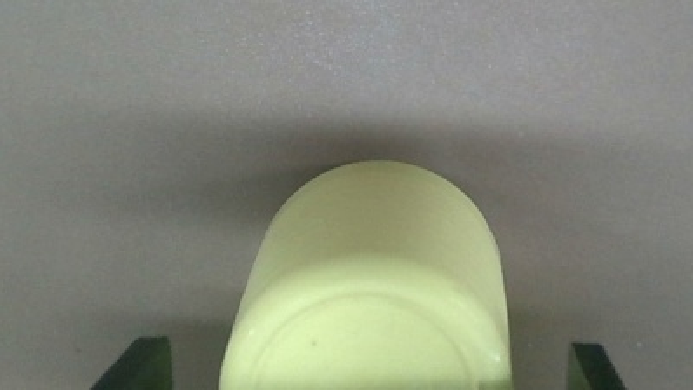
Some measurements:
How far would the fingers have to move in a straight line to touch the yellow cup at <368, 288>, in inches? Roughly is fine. The yellow cup at <368, 288> is 2 in away.
